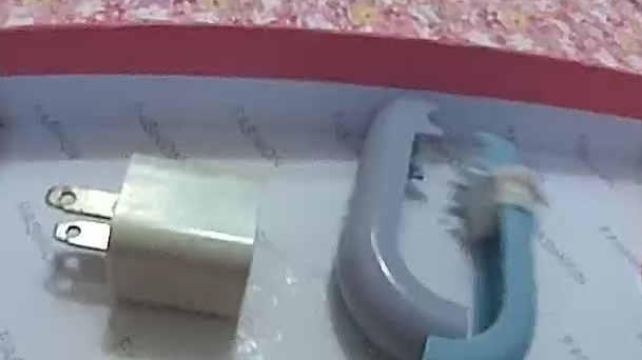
> Is the white charger plug wider than what fits between fingers that open to 5 cm? Yes or no?
No
> Is it left or right that the white charger plug needs to move in order to be horizontally centred in the image?
Right
